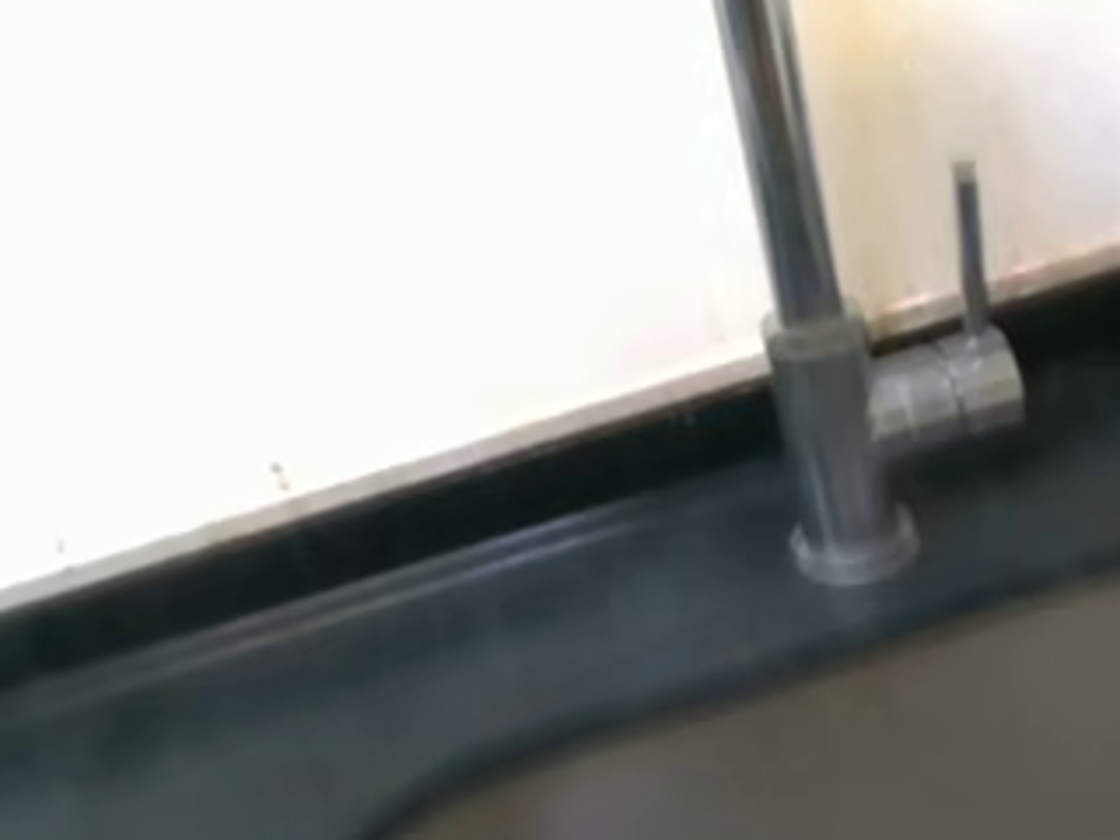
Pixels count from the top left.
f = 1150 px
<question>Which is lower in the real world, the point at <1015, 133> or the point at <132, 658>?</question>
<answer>point at <132, 658></answer>
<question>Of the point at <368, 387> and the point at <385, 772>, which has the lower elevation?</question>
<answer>point at <385, 772></answer>
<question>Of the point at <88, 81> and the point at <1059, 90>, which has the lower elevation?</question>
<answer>point at <1059, 90></answer>
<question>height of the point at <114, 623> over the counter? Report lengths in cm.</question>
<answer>2.0</answer>
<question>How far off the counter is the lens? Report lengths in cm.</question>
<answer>25.9</answer>
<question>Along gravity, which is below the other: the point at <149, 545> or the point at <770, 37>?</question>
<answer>point at <149, 545></answer>
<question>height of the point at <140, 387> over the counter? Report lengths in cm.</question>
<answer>11.1</answer>
